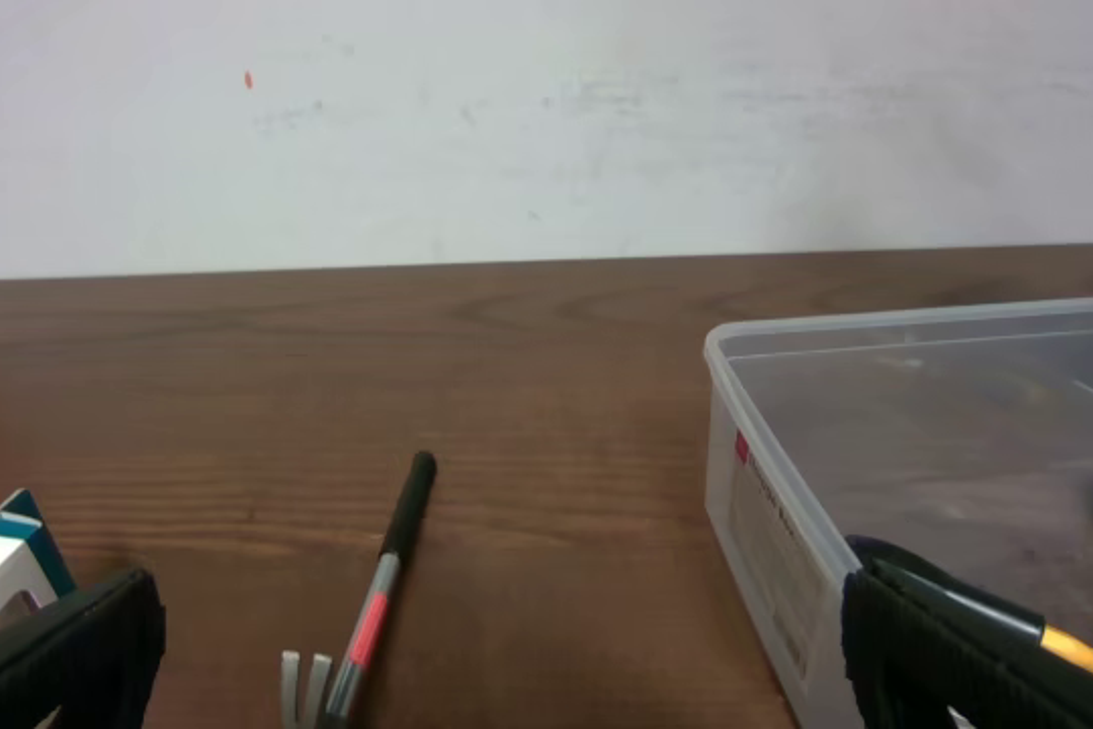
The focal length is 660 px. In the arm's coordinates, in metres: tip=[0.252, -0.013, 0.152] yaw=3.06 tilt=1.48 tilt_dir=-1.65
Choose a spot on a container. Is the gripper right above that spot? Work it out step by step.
Container: pixel (928, 428)
Where the gripper would land: below the picture
Offset right in the picture ≈ 0.221 m
Offset up in the picture ≈ 0.224 m
Picture right, in the arm's axes = (cos(yaw), sin(yaw)) = (cos(3.06), sin(3.06)) = (-0.997, 0.082)
Picture up, in the arm's axes = (-sin(yaw), cos(yaw)) = (-0.082, -0.997)
Move = offset right × picture right + offset up × picture up = 0.221 × (-0.997, 0.082) + 0.224 × (-0.082, -0.997) = (-0.239, -0.205) m
New position = tip + move = (0.252, -0.013) + (-0.239, -0.205) = (0.013, -0.218) m
Length of the move = √((-0.239)² + (-0.205)²) = 0.315 m
Lined up (within 0.02 m)? 0.315 ≥ 0.02, so no
